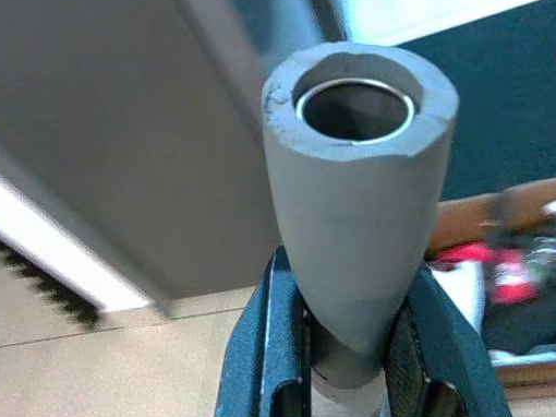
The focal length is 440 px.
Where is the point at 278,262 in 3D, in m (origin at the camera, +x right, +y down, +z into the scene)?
(0.000, 0.010, 0.083)

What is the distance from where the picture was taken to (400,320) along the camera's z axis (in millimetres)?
77

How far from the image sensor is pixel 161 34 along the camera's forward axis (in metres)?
0.613

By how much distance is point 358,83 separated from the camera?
0.066m

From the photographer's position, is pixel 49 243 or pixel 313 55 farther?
pixel 49 243

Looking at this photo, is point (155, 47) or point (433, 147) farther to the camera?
point (155, 47)

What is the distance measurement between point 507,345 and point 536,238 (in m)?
0.201

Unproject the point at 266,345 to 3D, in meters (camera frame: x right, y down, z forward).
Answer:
(-0.002, 0.021, 0.070)

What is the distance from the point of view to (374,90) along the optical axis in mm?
67

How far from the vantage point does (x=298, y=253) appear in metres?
0.065

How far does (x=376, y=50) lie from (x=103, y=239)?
989 mm

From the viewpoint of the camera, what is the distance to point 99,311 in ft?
3.905

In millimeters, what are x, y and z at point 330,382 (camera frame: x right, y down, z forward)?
(11, 36, 92)

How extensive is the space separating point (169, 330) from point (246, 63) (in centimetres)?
70.1

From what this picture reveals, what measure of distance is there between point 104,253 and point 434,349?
1.001 m

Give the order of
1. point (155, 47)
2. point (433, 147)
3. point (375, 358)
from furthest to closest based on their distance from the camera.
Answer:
1. point (155, 47)
2. point (375, 358)
3. point (433, 147)

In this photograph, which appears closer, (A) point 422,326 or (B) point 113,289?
(A) point 422,326

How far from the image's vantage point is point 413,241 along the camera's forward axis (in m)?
0.063

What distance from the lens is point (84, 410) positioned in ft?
3.377

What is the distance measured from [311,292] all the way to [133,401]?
3.472 feet

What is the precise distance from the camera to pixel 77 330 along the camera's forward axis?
3.939ft

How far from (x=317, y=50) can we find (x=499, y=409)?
6.0cm

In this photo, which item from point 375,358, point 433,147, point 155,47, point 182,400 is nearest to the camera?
point 433,147
